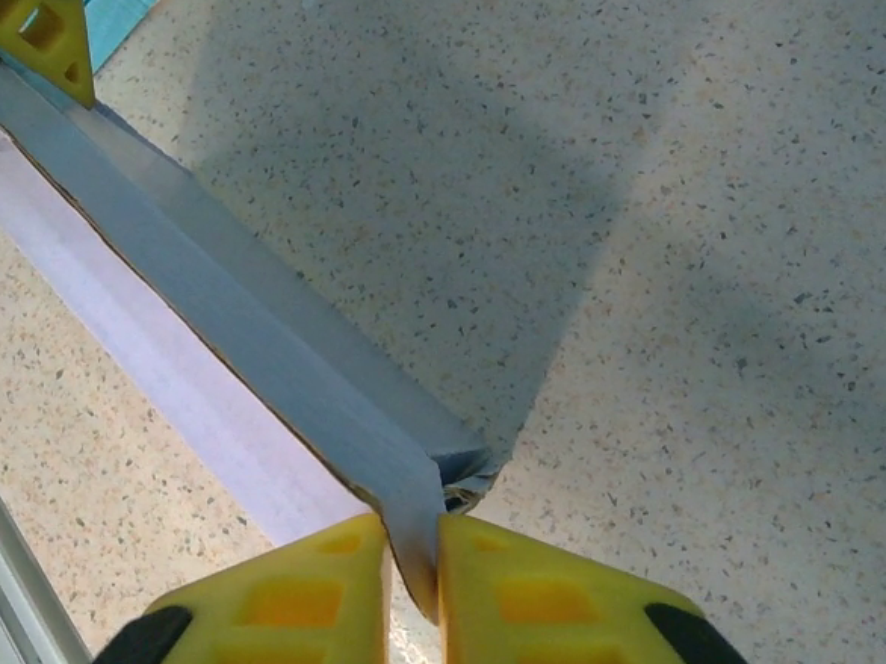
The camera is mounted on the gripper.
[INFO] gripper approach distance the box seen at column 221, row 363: 2.4 cm
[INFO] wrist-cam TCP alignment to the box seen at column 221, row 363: left 3.4 cm, then up 1.9 cm
